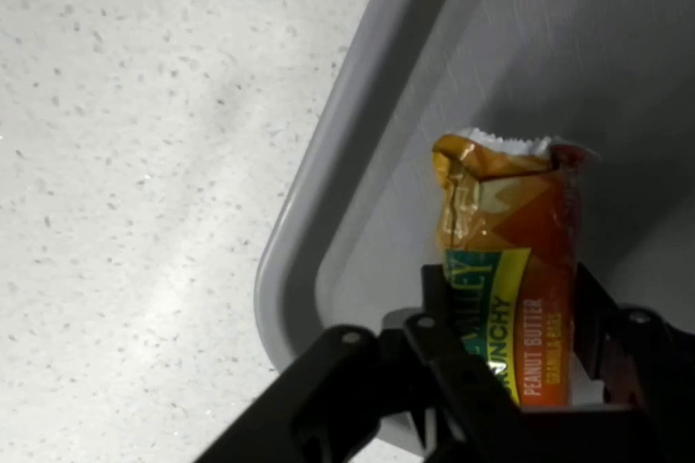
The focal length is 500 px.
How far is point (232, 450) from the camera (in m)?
0.084
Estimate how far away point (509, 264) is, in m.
0.143
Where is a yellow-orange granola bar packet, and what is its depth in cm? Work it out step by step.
Location: (511, 213)
Endpoints: (443, 266), (574, 275)
Span in pixels = √((574 - 443)² + (275 - 266)²) = 131 px
Actual span ≈ 3.8 cm
Depth = focal length · actual span / span in pixels = 500 · 3.8 / 131 = 14.5 cm
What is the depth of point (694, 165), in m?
0.178
